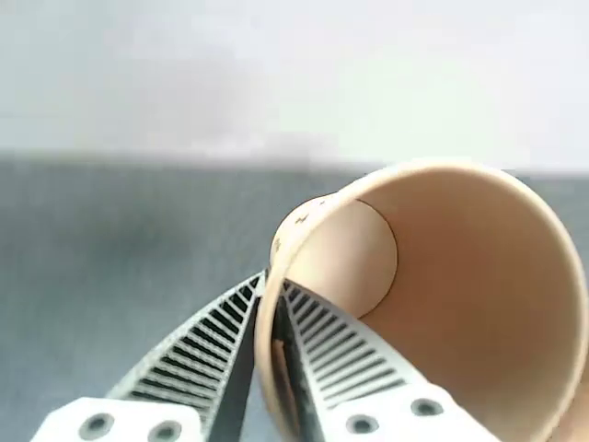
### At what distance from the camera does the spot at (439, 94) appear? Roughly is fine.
About 37 centimetres

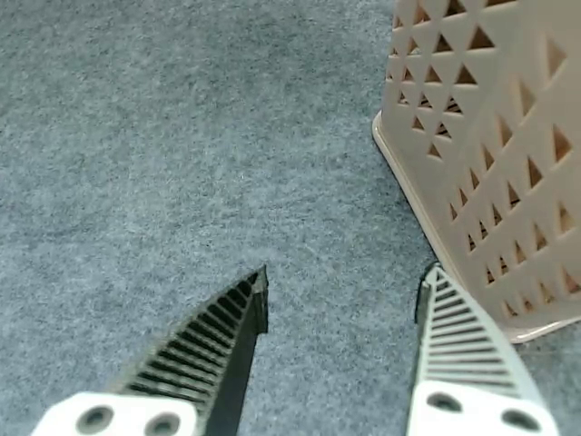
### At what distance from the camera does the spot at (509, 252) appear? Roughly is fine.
About 14 centimetres

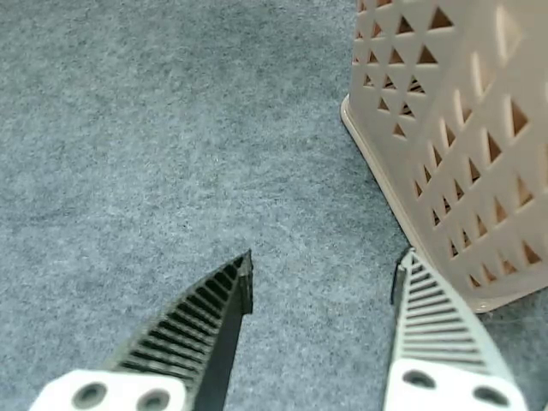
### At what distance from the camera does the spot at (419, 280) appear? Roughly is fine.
About 10 centimetres

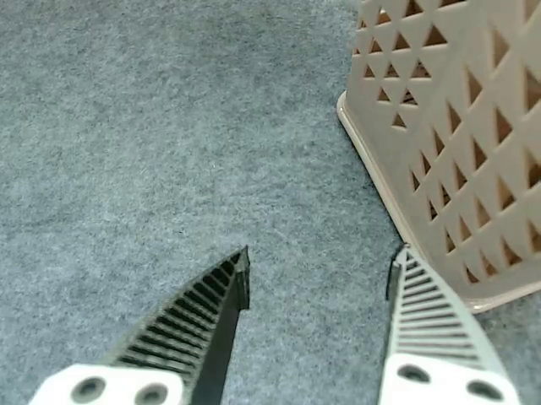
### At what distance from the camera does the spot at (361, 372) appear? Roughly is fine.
About 18 centimetres

